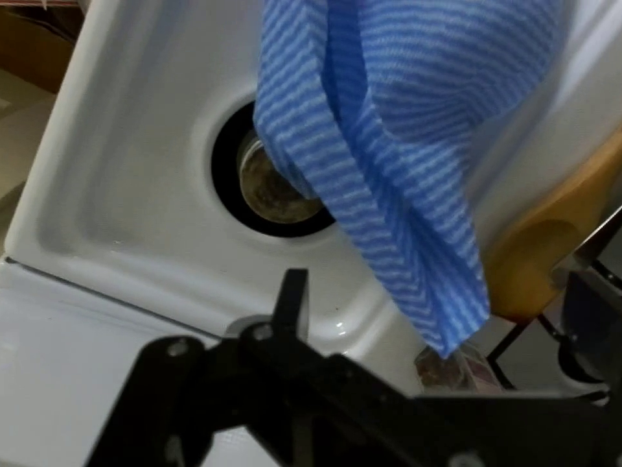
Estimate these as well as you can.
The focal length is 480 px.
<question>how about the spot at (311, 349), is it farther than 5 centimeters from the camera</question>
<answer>Yes</answer>
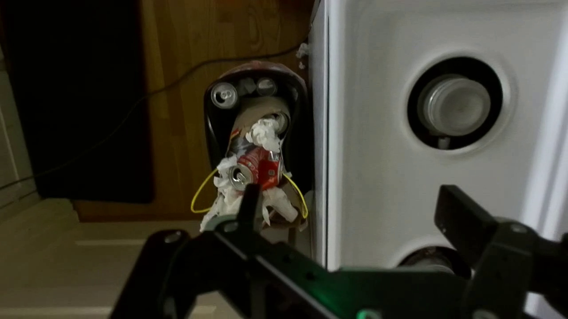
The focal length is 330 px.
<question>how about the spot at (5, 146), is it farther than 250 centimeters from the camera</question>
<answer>No</answer>
